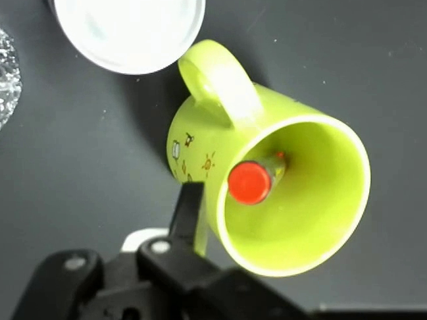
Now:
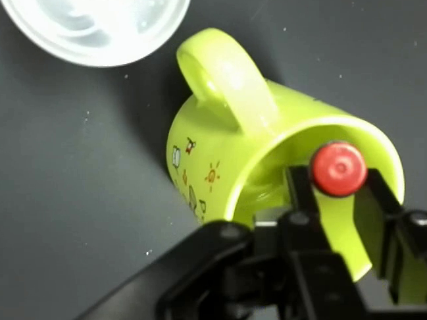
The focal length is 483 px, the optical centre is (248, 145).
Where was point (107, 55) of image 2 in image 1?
[135, 65]
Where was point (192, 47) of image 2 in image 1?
[192, 55]
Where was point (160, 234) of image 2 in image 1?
[164, 219]
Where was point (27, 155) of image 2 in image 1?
[52, 147]
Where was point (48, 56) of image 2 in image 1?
[72, 62]
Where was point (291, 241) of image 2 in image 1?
on the gripper
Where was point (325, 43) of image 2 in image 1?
[310, 53]
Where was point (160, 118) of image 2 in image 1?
[162, 116]
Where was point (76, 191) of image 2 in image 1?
[92, 179]
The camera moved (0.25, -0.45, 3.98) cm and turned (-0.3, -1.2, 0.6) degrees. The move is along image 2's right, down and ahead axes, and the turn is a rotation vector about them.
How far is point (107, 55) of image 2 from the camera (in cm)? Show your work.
Same point in image 1: (135, 65)
Lens distortion: small
Corrected for the turn = (135, 65) rotated by (0.3, 1.2, -0.6) degrees = (145, 64)
Disparity in x = 145 − 107 = 38 px
Pixels from centre = 145 − 248 = -103 px
Depth = (focal length × move right − pixels from centre × move ahead) ÷ disparity = (483 × 0.25 − (-103) × 3.98) ÷ 38 = (120.75 − (-409.94)) ÷ 38 = 530.69 ÷ 38 = 14.0 cm
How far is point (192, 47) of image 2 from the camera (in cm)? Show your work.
Same point in image 1: (192, 55)
Lens distortion: small
Corrected for the turn = (192, 55) rotated by (0.3, 1.2, -0.6) degrees = (201, 53)
Disparity in x = 201 − 192 = 9 px, too small to triangulate
Depth by eye ≈ 19.0 cm
